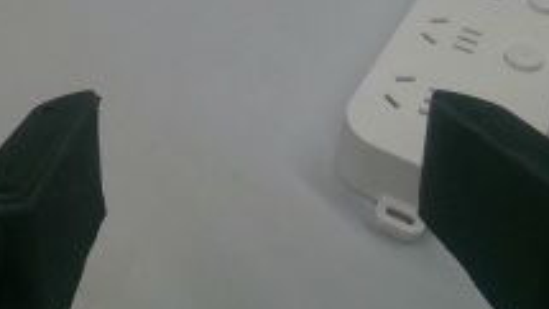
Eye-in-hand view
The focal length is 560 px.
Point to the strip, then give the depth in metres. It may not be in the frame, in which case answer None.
column 483, row 39, 0.242 m

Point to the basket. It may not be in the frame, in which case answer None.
None

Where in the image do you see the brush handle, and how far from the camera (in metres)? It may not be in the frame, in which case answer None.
None

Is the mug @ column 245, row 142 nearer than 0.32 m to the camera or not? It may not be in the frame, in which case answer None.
None

